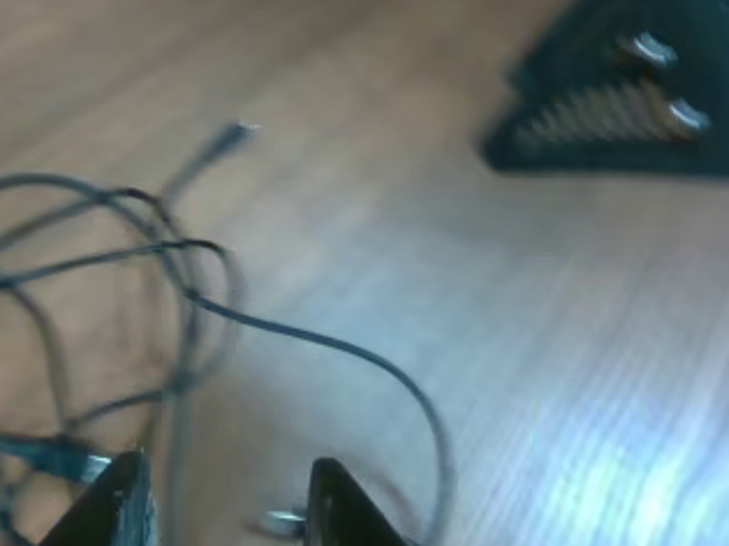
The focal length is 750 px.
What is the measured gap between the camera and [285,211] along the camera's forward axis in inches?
16.91

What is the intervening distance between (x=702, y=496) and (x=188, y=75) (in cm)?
39.0

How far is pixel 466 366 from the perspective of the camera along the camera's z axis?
440 mm

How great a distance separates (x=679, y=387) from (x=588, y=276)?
0.086m

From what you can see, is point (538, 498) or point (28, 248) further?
point (538, 498)

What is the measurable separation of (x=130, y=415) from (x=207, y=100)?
19.8 cm

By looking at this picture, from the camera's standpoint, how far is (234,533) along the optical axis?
338 mm

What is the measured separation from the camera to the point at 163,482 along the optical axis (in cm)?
33.2

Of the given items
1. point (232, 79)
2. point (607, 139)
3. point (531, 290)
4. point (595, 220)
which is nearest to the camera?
point (607, 139)

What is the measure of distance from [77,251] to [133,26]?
16.2 cm

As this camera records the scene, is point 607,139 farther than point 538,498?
No

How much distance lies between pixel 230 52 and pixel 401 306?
193 mm

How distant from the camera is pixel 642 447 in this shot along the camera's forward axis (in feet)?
1.555

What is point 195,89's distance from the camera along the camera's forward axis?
1.439ft

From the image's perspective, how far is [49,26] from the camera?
0.408 meters

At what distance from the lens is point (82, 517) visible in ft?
0.238

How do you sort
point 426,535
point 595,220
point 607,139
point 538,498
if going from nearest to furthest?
point 607,139, point 426,535, point 538,498, point 595,220

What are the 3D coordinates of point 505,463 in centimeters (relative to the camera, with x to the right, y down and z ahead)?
(7.2, 10.1, 42.3)

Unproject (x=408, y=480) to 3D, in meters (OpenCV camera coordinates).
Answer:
(0.020, 0.103, 0.391)

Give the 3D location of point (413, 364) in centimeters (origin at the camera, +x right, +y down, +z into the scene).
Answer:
(2.4, 4.9, 42.4)

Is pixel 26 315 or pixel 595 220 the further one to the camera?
pixel 595 220

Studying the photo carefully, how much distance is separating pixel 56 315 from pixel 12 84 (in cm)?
13.9

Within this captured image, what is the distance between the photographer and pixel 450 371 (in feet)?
1.421
